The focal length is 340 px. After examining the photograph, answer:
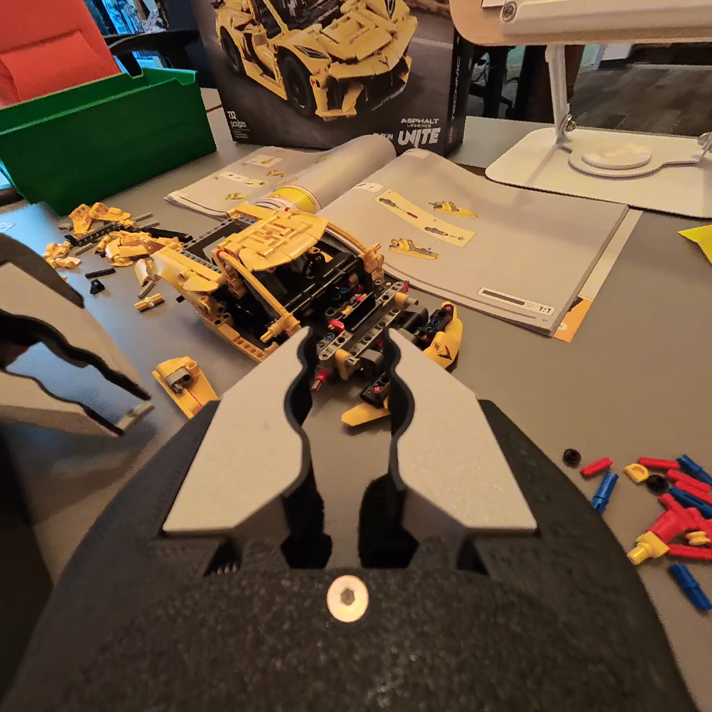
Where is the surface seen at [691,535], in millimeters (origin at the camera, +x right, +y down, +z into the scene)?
(143, 77, 142)

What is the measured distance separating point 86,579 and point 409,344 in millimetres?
101

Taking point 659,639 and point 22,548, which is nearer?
point 659,639

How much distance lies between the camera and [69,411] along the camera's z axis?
0.577 ft

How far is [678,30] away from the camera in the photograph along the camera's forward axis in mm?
234

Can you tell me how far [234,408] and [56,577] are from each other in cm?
17.5

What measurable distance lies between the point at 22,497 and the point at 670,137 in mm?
672

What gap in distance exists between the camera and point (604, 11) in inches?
9.58

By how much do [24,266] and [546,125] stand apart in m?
0.580

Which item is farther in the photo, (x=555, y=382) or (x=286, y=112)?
(x=286, y=112)

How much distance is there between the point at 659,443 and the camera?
17.4cm

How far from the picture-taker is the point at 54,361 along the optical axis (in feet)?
0.920

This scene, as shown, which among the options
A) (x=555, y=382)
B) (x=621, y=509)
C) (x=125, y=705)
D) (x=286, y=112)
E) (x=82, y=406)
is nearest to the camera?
(x=125, y=705)

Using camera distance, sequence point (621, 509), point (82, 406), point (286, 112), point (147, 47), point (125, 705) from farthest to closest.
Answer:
1. point (147, 47)
2. point (286, 112)
3. point (82, 406)
4. point (621, 509)
5. point (125, 705)

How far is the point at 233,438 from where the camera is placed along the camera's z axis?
81 mm

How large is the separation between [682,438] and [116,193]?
698 mm

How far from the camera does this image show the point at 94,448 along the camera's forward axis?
21.8 cm

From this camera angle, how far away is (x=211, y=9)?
0.470m

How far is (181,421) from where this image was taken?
22.4 centimetres

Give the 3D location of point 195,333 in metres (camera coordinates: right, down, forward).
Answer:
(-0.135, -0.018, 0.282)

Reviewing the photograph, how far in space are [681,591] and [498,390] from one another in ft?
0.372

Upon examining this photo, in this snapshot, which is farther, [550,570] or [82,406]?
[82,406]

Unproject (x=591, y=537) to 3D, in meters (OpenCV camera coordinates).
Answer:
(0.043, 0.033, 0.060)
